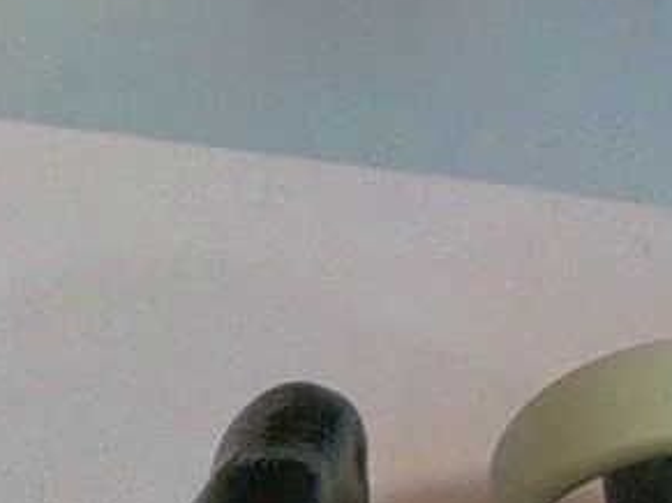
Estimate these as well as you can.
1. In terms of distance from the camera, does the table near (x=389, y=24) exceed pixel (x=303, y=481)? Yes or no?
yes
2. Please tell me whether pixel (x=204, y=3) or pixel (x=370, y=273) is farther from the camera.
The farther one is pixel (x=204, y=3).
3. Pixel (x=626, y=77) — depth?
Depth: 278 mm.
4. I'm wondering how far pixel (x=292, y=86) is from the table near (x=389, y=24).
approx 53 mm
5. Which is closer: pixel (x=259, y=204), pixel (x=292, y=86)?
Pixel (x=259, y=204) is nearer the lens.
